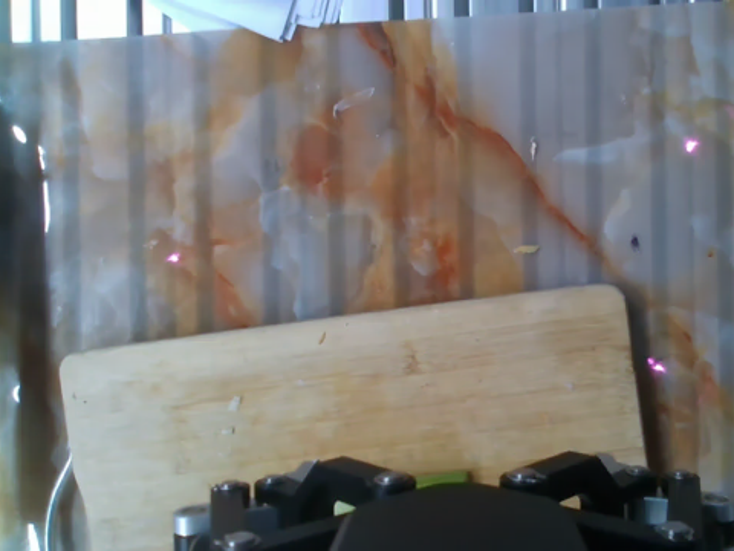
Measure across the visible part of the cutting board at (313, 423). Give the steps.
Actual size ~ 32.6 cm
Edge pixels: (74, 457), (635, 378)
Size in the image = sqrt((635 - 74)**2 + (457 - 378)**2) = 567 px
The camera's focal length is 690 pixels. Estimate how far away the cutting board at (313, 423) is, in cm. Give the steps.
Depth = focal length * actual size / size in the image = 690 * 32.6 / 567 = 39.7 cm
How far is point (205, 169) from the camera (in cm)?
41.7
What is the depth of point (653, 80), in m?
0.422
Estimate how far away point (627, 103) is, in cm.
42.2
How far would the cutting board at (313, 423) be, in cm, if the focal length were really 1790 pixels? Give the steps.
Depth = focal length * actual size / size in the image = 1790 * 32.6 / 567 = 102.9 cm
